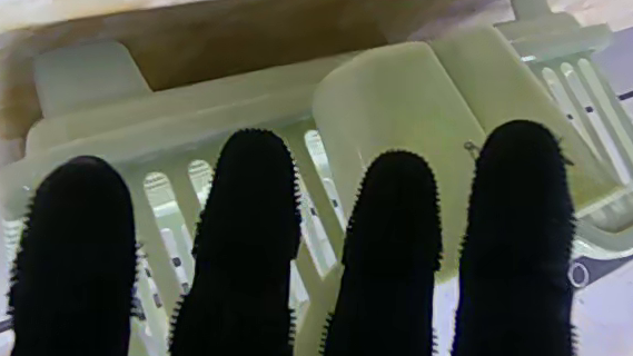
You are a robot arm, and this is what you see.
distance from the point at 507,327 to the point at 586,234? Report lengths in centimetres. 28 cm
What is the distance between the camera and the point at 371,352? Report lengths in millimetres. 99 mm
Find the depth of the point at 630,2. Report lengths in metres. 0.64 m
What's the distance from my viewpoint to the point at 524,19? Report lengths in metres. 0.41 m
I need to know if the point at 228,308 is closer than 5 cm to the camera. no
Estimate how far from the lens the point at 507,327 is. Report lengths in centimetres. 9 cm
